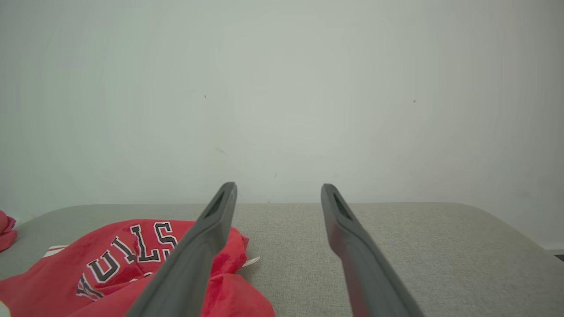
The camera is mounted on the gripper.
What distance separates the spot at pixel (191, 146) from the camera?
64.4 centimetres.
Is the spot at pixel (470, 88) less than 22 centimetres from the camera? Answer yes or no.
No.
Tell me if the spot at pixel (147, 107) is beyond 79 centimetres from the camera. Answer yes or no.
No.
